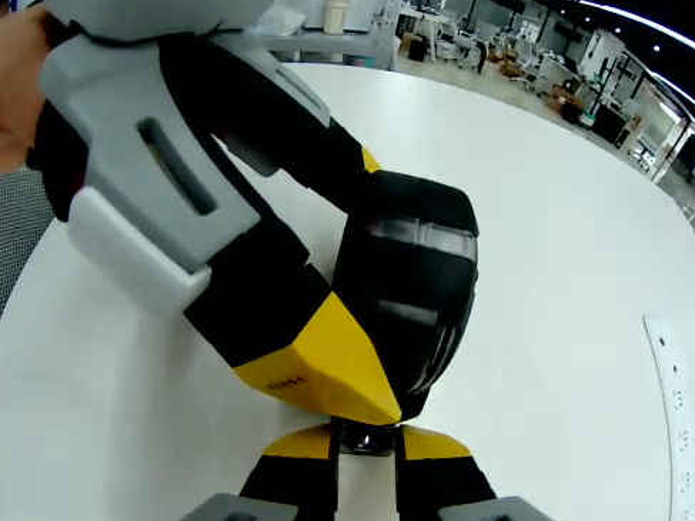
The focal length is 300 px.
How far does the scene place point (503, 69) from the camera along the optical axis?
12.687 feet

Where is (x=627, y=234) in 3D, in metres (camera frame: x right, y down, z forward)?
(0.351, -0.043, 0.261)

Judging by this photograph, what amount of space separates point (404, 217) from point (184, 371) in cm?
12.7

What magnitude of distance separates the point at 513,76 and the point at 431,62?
1.620 m

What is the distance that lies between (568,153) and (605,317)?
0.327 metres

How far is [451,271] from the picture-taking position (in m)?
0.084

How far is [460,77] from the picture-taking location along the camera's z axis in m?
3.222

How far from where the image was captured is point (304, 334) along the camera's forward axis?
0.059m

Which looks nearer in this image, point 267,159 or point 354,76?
point 267,159

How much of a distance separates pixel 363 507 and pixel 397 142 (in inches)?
11.59

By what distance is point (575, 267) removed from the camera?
0.674 ft

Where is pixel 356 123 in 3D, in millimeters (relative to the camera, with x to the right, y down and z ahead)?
(7, -147, 300)

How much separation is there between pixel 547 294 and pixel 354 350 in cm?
18.1

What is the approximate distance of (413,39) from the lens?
337.5cm

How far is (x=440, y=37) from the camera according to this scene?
11.749 ft

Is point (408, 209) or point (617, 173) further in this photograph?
point (617, 173)

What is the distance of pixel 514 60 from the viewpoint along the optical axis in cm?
382.1

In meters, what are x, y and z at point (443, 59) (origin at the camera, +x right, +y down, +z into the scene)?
(1.372, -3.129, 3.730)

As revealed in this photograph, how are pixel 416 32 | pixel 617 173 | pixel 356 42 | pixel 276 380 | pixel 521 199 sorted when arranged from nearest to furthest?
pixel 276 380 → pixel 521 199 → pixel 617 173 → pixel 356 42 → pixel 416 32

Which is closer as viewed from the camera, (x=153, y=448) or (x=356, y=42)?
(x=153, y=448)

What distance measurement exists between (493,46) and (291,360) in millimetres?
5889

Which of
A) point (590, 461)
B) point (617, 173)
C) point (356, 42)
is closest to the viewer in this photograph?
point (590, 461)

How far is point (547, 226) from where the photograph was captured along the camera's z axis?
0.767 feet
